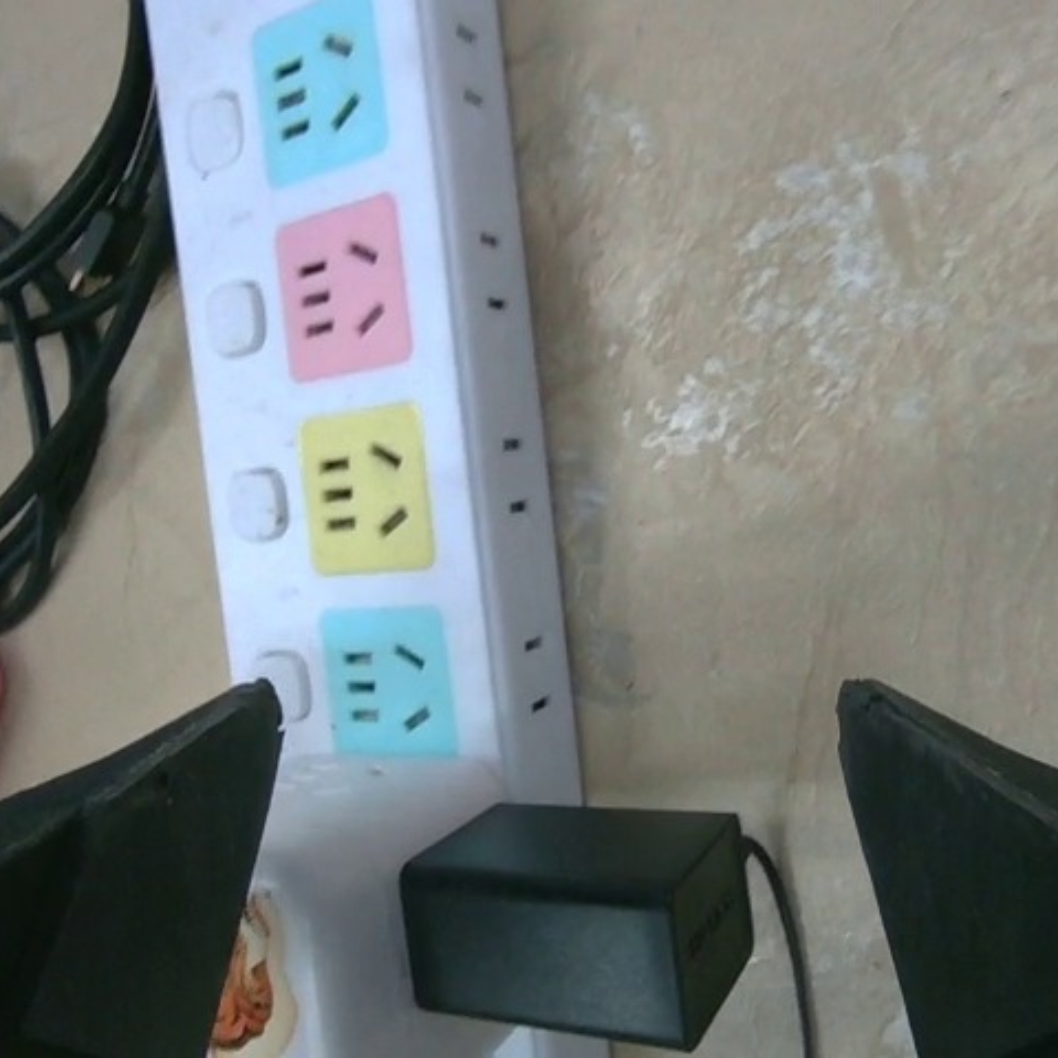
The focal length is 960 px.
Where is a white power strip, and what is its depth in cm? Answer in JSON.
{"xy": [329, 98], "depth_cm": 19.3}
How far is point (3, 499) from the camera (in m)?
0.277
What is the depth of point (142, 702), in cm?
28.9
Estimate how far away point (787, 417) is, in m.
0.187
